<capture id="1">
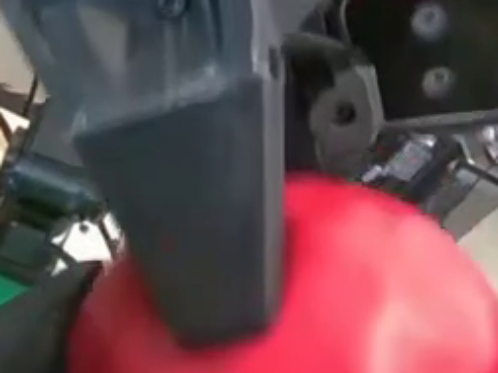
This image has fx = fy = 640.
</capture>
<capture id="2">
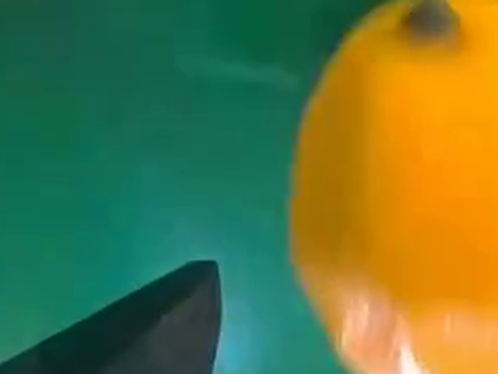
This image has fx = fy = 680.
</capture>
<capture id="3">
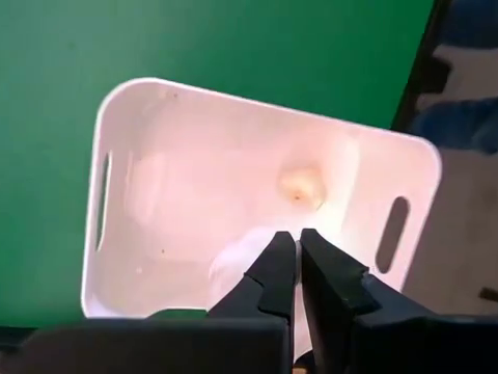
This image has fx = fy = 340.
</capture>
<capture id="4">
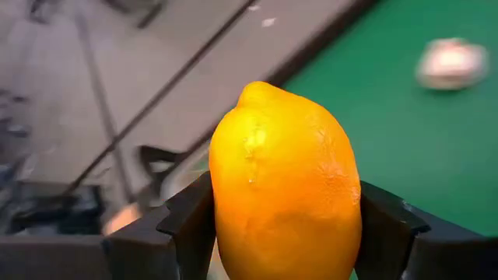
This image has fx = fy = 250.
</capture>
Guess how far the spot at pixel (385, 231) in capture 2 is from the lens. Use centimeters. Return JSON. {"answer_cm": 7.2}
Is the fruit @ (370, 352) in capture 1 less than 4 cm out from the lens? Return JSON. {"answer": false}
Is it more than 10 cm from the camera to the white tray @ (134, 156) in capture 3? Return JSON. {"answer": true}
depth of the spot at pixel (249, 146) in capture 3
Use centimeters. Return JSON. {"answer_cm": 26.2}
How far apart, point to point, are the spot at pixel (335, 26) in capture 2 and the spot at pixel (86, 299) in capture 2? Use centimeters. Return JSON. {"answer_cm": 9.5}
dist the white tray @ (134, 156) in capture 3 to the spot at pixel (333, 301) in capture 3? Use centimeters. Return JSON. {"answer_cm": 20.9}
